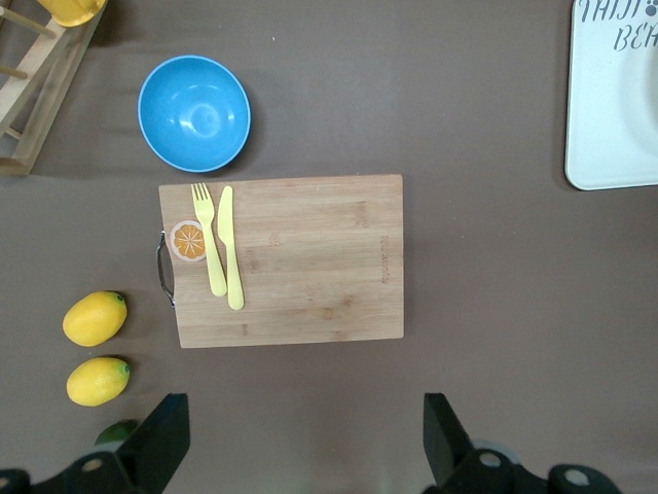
Which way, left or right, should the robot turn its wrist to bring the white plate @ column 613, row 81 to the middle of the picture?
Right
Which vertical rule-of-thirds line is the white plate @ column 613, row 81 nearer to: right or left?
Right
